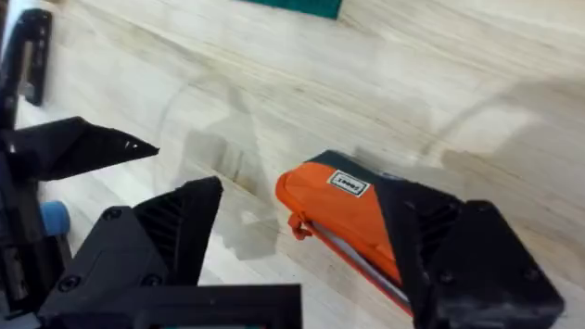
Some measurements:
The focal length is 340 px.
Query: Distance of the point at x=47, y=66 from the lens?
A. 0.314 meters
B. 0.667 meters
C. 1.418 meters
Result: B
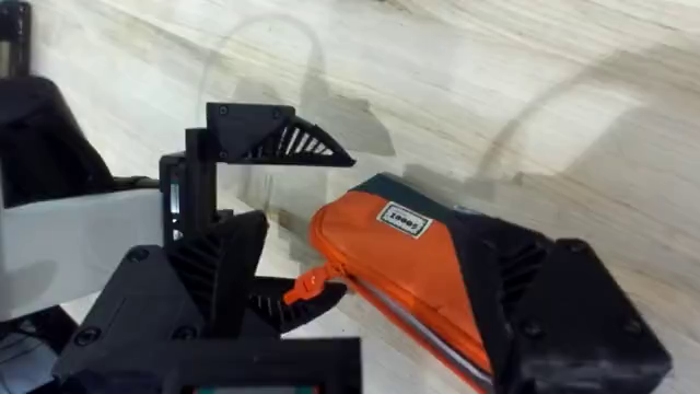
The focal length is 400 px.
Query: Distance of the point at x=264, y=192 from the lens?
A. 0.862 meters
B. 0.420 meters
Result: B
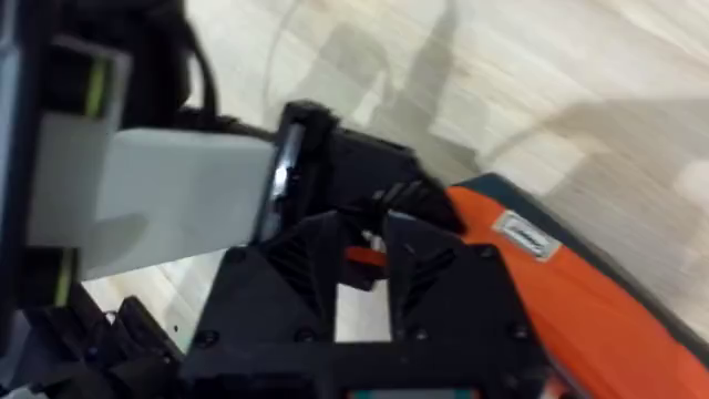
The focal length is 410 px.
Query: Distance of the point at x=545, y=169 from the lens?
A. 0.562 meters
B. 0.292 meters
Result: B
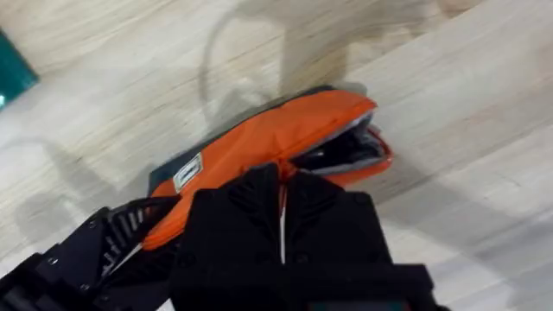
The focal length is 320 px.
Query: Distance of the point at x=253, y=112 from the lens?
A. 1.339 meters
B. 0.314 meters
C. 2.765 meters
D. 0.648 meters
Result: B
